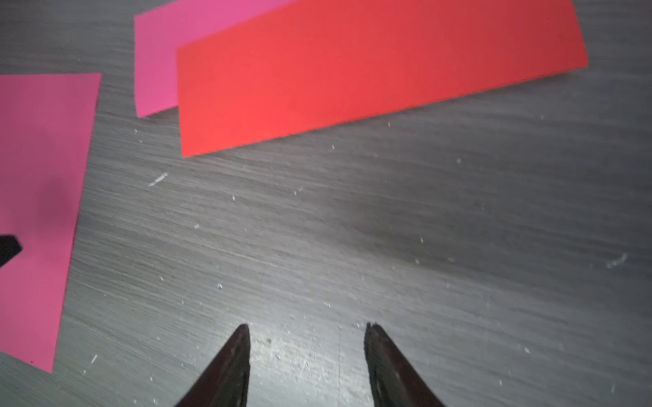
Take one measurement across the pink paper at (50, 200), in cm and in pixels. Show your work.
Actual size ≈ 30.3 cm
Opposite edges: (50, 75), (50, 372)
Size in the image = 372 - 75 = 297 px
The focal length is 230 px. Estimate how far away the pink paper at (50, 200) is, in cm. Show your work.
Distance = focal length × actual size / size in the image = 230 × 30.3 / 297 = 23.5 cm
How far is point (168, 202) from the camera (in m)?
0.211
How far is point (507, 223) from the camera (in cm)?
14.8
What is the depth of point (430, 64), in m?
0.161
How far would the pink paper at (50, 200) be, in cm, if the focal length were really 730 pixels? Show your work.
Distance = focal length × actual size / size in the image = 730 × 30.3 / 297 = 74.5 cm
